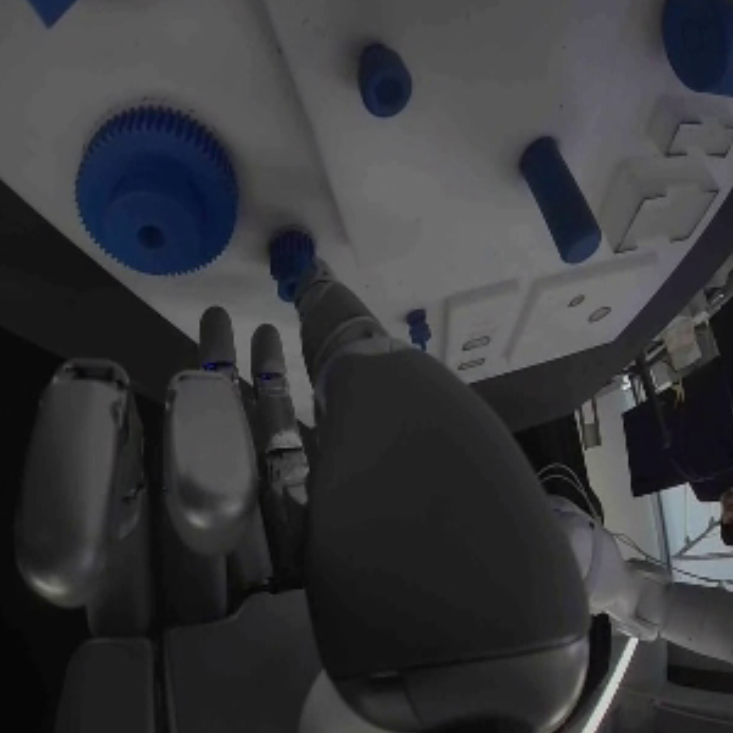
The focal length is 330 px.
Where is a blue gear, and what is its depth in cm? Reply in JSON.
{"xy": [154, 183], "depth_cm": 8.8}
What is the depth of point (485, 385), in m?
0.365
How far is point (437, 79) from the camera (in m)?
0.077
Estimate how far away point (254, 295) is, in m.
0.175
